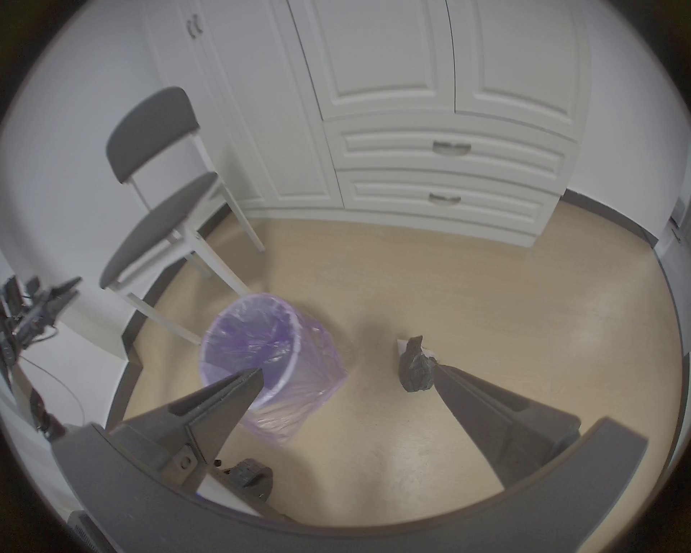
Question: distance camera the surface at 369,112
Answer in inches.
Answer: I'd say 17.0 inches.

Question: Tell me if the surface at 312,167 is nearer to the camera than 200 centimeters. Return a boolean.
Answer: true

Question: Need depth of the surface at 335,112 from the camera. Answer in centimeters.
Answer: The surface at 335,112 sits about 46.1 centimeters away.

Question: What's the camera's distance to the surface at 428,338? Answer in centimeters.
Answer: Depth: 47.3 centimeters.

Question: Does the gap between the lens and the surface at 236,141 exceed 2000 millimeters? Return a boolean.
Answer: false

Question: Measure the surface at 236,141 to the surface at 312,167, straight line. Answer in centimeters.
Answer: Approximately 39.4 centimeters.

